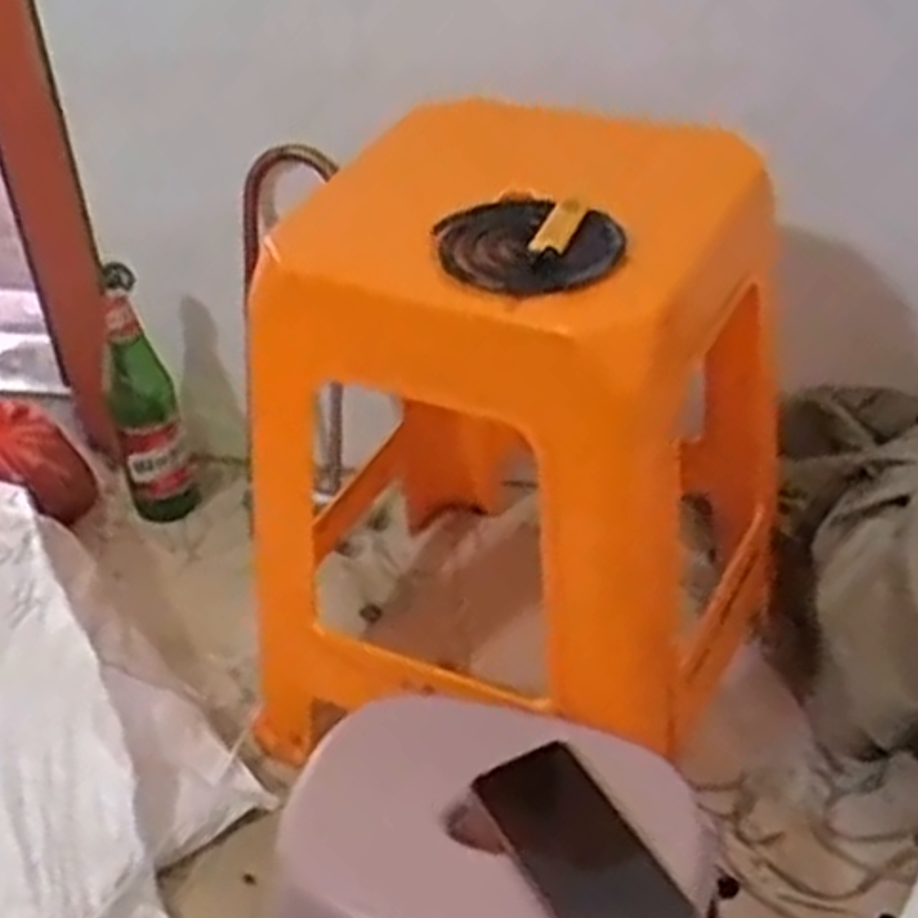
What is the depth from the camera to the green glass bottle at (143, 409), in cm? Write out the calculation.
Edge pixels: (105, 262), (175, 522)
Physical size parallel to the image plane ≈ 27.7 cm
Size in the image = √((175 - 105)² + (522 - 262)²) = 269 px
Focal length ≈ 1300 px
Distance = focal length · physical size / size in the image = 1300 · 27.7 / 269 = 133.9 cm
